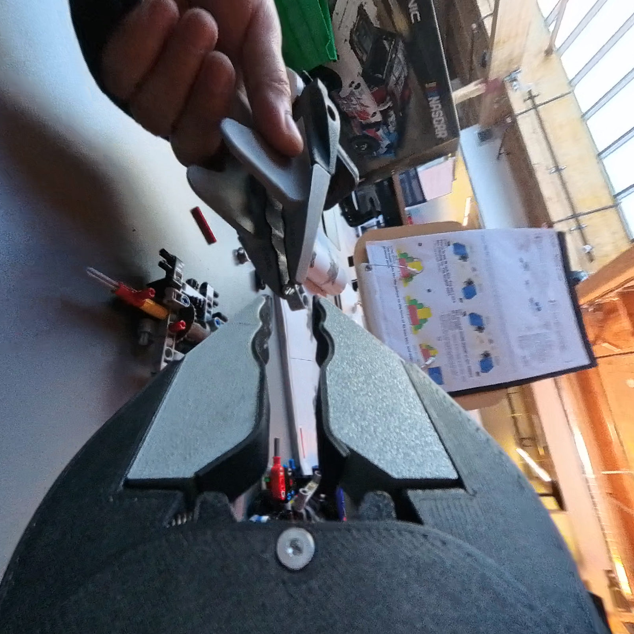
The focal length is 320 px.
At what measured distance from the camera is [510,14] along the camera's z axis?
5181mm

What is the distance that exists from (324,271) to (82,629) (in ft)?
1.423

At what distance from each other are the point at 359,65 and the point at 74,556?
764 millimetres

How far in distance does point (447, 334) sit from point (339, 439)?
0.555 metres

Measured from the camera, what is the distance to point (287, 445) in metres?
0.315

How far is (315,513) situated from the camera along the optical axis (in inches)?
10.90

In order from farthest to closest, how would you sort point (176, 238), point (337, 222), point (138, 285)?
point (337, 222) > point (176, 238) > point (138, 285)

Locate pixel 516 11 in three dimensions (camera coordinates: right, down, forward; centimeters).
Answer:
(292.0, -449.5, 516.1)

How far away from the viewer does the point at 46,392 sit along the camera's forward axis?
128 mm

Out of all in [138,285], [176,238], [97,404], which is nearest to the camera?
[97,404]

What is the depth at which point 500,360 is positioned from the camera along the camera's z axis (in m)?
0.588

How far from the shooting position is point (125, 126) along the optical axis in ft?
0.684

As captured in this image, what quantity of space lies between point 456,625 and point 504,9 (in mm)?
7324

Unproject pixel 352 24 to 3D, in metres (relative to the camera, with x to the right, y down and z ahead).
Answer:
(0.060, -0.529, 0.610)

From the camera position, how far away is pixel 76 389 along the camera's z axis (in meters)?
0.139

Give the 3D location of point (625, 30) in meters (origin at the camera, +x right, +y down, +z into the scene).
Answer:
(4.326, -4.024, 5.042)

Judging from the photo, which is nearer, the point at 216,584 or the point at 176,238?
the point at 216,584

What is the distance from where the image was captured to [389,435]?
0.073 m

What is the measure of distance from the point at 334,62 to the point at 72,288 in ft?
2.239

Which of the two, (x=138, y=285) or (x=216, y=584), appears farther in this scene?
(x=138, y=285)

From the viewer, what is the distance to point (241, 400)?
0.079 m

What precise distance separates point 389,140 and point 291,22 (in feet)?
0.779

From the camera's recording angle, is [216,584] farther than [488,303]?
No
